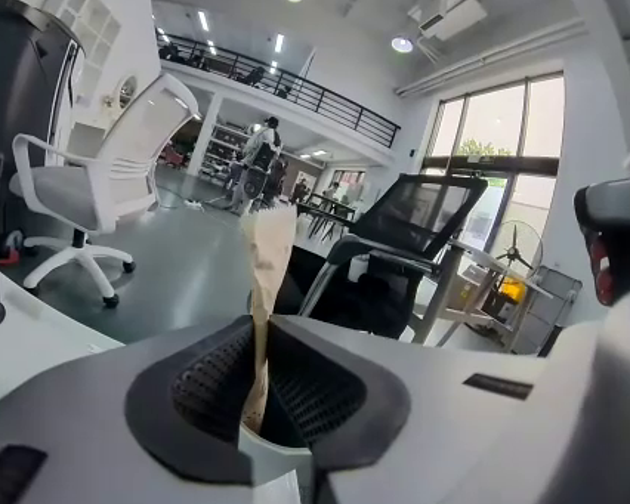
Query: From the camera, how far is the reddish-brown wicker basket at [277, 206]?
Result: I can't tell, because I don't see any reddish-brown wicker basket.
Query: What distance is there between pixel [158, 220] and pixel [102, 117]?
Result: 6.1 ft
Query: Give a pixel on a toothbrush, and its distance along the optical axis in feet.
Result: This image doesn't seem to have a toothbrush in it.
